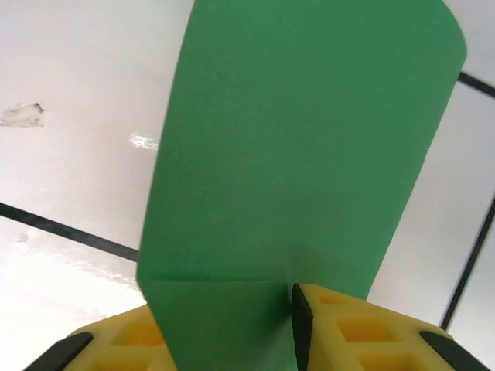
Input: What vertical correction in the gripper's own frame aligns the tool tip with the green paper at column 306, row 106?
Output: up by 5.1 cm
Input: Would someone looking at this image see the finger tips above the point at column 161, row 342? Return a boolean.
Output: true
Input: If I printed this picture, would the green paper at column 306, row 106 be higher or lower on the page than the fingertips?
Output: higher
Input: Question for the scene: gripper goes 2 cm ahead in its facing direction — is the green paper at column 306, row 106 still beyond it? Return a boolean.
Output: true
